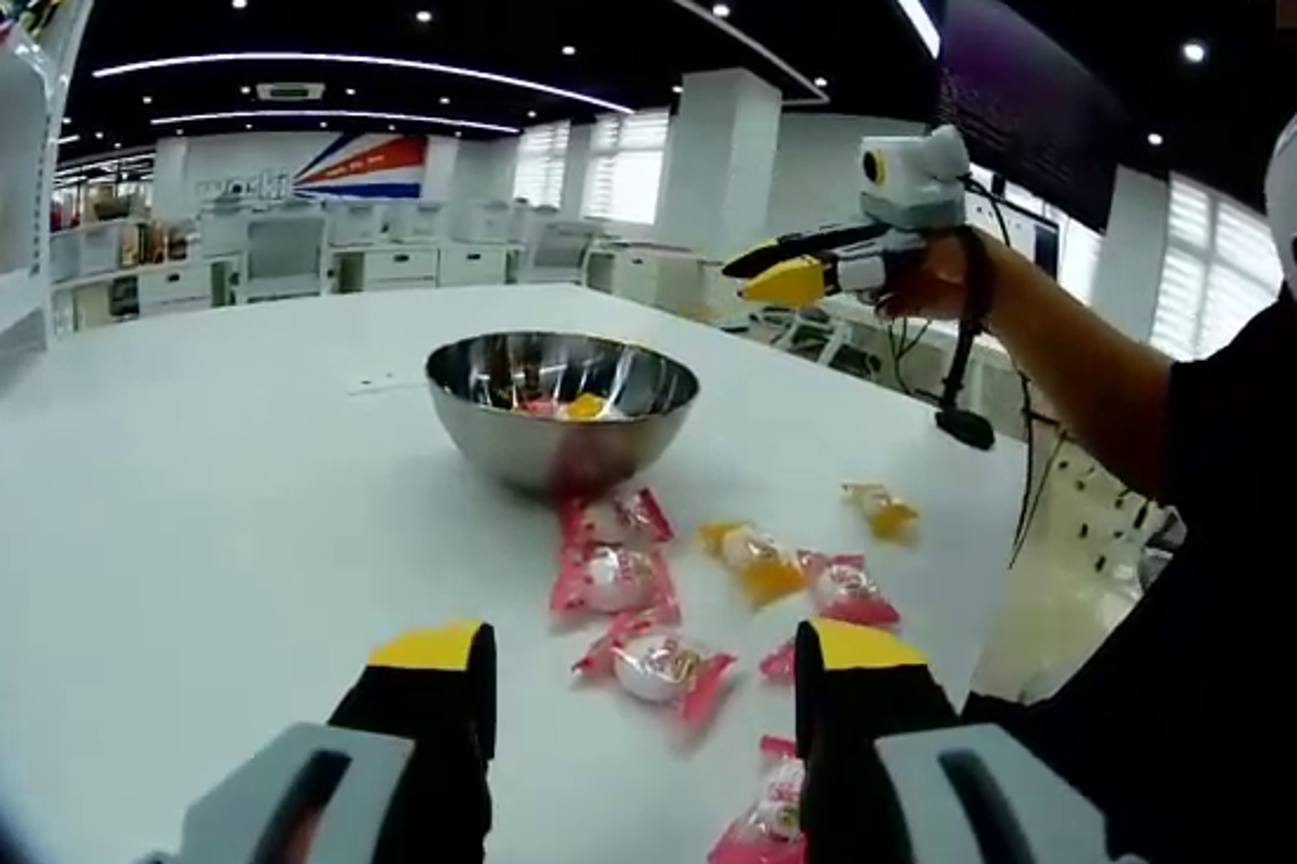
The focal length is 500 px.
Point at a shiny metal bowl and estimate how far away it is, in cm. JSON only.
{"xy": [481, 380], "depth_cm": 39.5}
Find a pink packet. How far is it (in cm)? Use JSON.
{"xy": [655, 662], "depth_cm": 19.9}
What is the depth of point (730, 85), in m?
3.848
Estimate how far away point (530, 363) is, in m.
0.418
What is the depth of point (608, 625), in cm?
24.2
